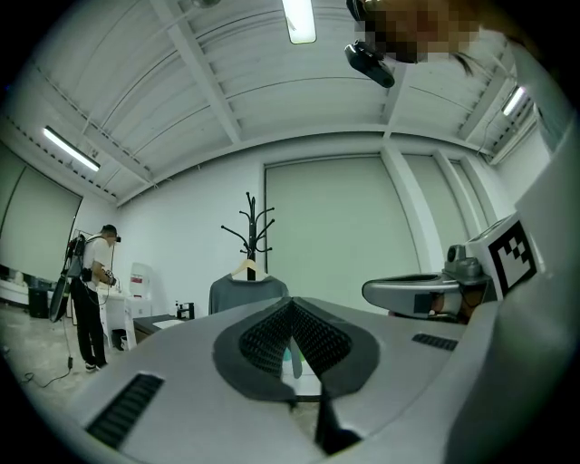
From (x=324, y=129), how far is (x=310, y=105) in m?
0.331

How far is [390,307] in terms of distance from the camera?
111 millimetres

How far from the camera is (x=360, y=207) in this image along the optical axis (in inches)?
54.70

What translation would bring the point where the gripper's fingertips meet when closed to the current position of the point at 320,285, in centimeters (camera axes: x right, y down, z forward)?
(26.6, 45.8, 110.7)

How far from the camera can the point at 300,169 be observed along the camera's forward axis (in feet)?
5.440

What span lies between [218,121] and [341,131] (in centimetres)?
157.7

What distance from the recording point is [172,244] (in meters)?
1.479

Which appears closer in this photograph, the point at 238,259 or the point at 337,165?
the point at 238,259

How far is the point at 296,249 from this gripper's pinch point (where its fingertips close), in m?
1.253

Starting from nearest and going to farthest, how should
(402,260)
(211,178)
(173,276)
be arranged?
(402,260), (173,276), (211,178)

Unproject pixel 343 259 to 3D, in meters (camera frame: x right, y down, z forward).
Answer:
(0.500, 0.280, 1.255)

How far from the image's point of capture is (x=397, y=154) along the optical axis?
134.1cm

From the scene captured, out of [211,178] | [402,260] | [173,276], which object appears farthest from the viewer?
[211,178]

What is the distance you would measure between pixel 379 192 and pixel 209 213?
2.035 meters

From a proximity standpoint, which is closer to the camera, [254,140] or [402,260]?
[402,260]

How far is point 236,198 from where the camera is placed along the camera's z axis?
58.87 inches

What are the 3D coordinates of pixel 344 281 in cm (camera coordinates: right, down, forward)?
(50.4, 47.7, 119.1)

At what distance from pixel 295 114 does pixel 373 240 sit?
66.95 inches

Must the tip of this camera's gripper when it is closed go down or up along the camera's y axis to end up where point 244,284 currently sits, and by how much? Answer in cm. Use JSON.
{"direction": "down", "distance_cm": 25.1}

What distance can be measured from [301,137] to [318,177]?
0.608m

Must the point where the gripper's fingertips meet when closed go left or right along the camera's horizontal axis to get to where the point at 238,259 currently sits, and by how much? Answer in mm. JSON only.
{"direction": "left", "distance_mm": 537}

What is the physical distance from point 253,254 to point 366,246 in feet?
3.517

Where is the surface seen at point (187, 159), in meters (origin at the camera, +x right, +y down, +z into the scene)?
(-1.554, -1.061, 1.609)

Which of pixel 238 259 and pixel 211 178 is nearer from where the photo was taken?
pixel 238 259

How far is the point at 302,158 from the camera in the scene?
167.6cm

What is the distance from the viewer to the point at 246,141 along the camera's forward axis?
1471 millimetres

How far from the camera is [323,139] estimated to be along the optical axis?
59.79 inches
